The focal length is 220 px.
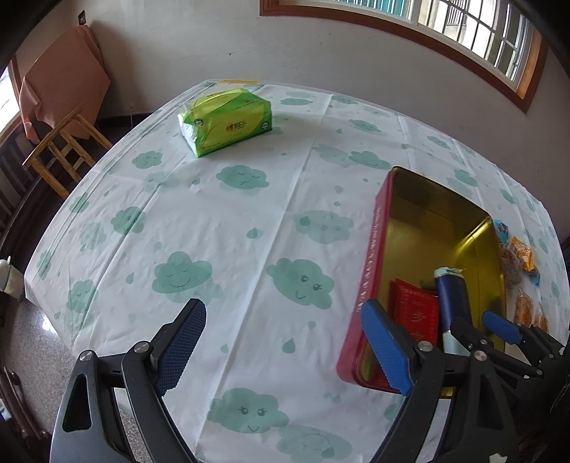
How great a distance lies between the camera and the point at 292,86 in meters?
0.458

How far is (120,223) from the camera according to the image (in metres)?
0.232

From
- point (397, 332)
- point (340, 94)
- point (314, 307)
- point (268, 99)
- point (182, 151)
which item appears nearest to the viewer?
point (397, 332)

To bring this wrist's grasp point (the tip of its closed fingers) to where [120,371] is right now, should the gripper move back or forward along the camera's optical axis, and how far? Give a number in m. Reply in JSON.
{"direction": "back", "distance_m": 0.077}

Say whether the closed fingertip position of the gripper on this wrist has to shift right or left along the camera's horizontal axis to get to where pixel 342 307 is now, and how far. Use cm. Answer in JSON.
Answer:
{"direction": "right", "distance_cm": 5.5}

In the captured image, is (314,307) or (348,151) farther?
(348,151)

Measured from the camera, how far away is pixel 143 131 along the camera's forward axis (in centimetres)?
35.0

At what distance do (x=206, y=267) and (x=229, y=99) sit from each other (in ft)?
0.804

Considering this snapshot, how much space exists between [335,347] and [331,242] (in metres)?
0.107

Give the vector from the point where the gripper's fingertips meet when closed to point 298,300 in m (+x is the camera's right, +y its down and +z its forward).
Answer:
(0.013, 0.018, 0.064)

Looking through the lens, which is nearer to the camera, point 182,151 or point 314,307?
point 314,307

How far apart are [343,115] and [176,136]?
326 millimetres

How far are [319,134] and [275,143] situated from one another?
0.263 ft

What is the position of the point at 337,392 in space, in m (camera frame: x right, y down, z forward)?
(0.046, 0.129, 0.152)

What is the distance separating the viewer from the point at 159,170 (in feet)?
0.924

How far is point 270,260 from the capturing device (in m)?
0.214

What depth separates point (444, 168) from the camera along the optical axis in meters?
0.319

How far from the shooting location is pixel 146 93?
3.910 feet

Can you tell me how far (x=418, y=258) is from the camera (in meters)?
0.220

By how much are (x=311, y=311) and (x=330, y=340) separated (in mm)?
32

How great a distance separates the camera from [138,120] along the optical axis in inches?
56.28

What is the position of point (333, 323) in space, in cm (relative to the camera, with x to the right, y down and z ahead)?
(4.5, 7.3, 18.5)

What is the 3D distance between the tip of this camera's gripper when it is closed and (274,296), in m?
0.067

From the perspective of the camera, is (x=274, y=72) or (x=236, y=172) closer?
(x=236, y=172)

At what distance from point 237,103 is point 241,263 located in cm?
23.7

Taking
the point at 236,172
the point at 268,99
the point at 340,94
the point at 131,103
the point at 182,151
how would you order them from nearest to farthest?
1. the point at 236,172
2. the point at 182,151
3. the point at 268,99
4. the point at 340,94
5. the point at 131,103

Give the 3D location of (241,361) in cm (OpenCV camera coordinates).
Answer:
(-3.6, 10.1, 16.5)
